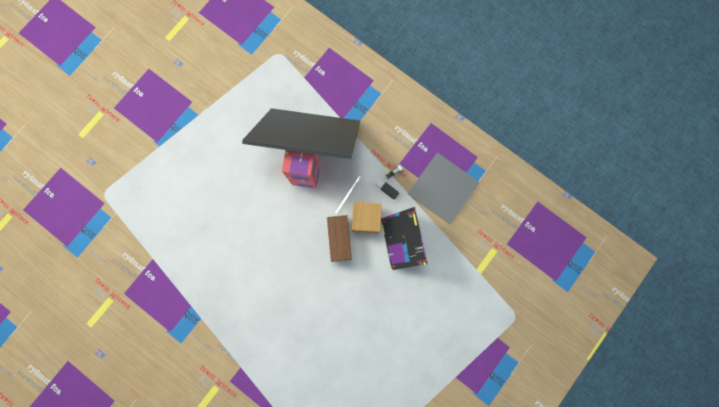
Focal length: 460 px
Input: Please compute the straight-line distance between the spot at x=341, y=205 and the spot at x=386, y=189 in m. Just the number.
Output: 0.085
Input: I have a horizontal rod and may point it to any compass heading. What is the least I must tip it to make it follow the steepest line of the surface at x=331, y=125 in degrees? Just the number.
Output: 55
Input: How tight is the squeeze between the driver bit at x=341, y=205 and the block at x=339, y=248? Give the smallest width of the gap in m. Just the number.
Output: 0.008
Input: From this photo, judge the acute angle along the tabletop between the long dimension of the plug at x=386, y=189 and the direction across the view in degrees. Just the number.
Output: 38
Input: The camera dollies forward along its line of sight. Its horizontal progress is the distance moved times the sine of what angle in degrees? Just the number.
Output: 8
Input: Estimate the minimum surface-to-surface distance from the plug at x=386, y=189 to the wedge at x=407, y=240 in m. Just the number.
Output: 0.027
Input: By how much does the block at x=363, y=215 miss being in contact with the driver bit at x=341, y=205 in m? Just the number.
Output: 0.017
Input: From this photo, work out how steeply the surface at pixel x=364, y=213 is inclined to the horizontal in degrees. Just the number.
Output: 0
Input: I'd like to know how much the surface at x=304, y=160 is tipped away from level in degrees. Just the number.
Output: 0
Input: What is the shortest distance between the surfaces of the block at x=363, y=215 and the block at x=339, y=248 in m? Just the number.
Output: 0.005
